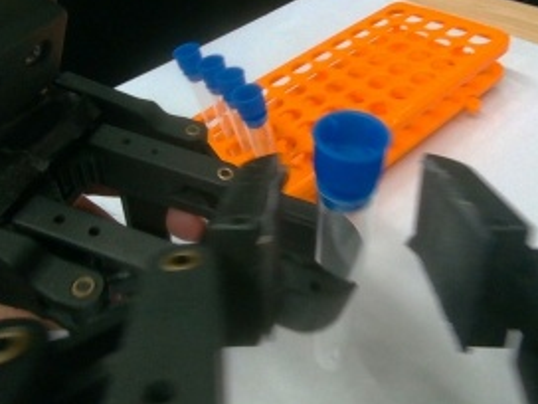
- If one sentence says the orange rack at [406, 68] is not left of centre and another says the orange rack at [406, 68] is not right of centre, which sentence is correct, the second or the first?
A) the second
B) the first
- B)
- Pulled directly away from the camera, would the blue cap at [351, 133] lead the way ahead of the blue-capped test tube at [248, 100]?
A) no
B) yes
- A)
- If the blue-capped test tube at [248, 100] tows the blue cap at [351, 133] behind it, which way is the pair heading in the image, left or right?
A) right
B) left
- B)
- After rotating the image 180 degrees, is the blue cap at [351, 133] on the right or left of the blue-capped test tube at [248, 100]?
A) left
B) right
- A)
